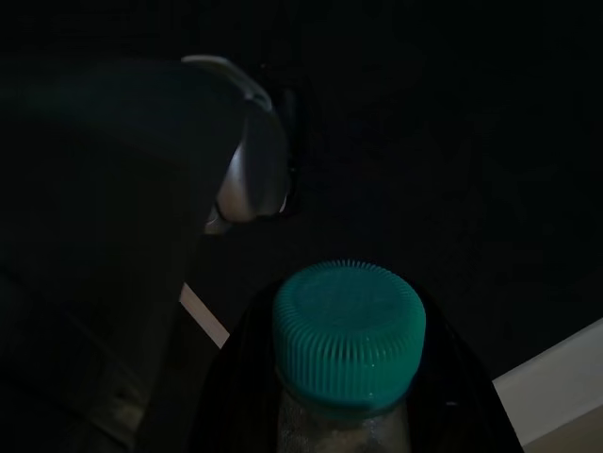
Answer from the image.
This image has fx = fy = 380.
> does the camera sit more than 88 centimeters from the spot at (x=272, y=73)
No.
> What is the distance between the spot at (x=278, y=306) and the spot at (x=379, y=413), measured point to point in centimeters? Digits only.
2.5
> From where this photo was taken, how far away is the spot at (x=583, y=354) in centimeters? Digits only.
61.5
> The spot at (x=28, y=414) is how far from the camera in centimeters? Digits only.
6.6
